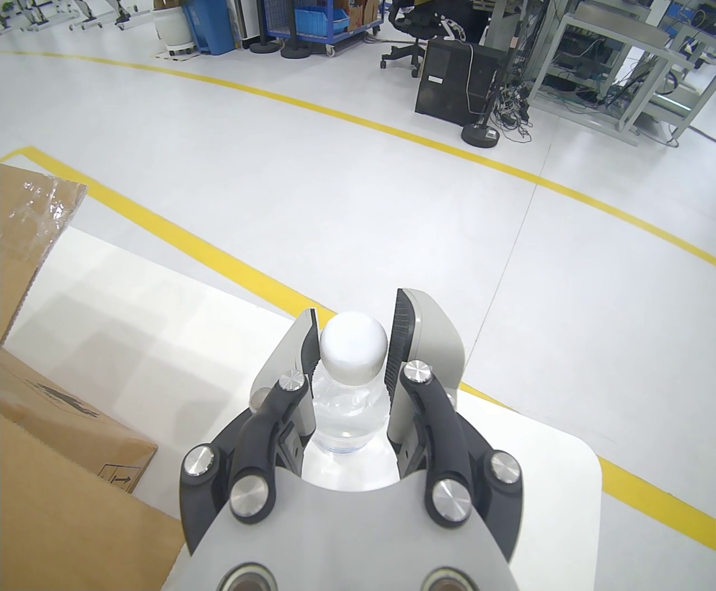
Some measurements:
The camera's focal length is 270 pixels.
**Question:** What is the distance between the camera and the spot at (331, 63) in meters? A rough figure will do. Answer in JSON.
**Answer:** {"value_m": 2.7}

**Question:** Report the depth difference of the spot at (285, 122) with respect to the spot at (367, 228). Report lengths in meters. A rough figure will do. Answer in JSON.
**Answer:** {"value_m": 0.6}

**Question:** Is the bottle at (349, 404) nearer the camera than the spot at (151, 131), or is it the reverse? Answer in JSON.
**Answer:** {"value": "bottle at (349, 404)"}

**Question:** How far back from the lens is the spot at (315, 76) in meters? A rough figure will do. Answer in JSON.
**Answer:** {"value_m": 2.5}

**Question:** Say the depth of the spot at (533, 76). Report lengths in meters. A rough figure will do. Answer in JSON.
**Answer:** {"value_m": 2.5}

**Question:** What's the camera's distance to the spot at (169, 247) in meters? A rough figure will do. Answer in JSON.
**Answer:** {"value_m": 1.2}

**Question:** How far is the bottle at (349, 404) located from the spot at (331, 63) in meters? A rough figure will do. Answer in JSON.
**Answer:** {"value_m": 3.6}

